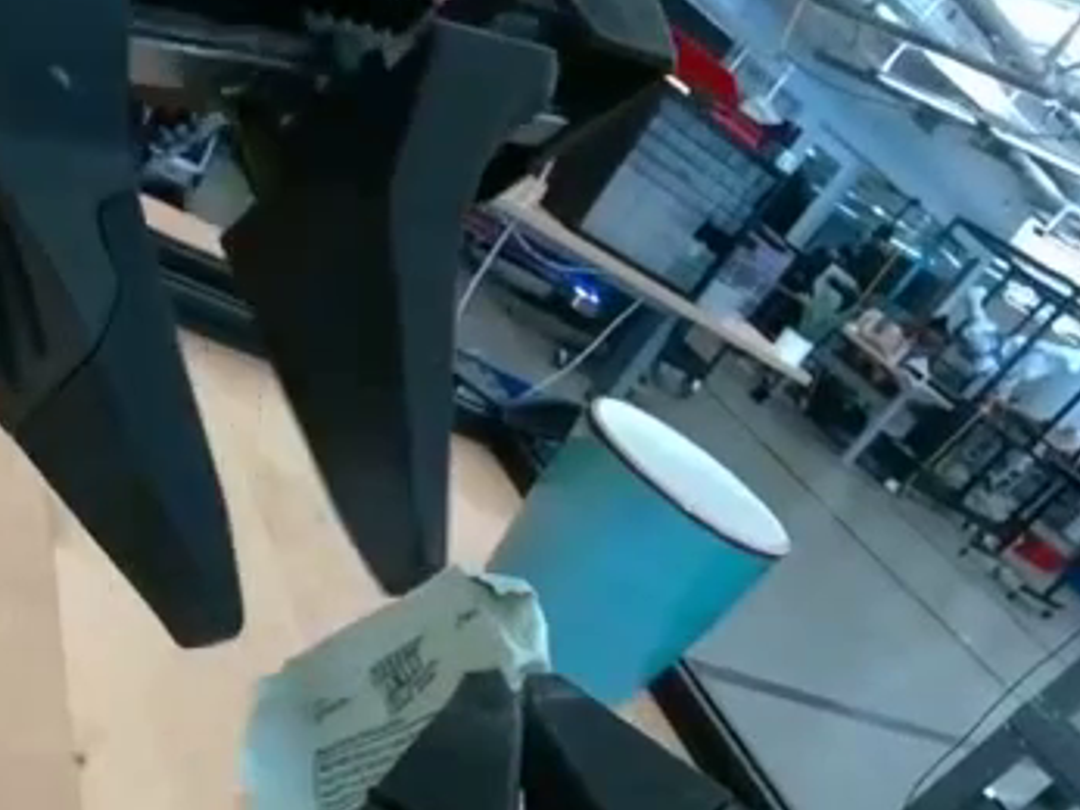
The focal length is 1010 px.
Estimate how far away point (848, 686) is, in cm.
313.2
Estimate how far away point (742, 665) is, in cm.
283.1
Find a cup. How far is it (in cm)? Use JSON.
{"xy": [645, 537], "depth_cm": 36.6}
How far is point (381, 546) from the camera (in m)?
0.144
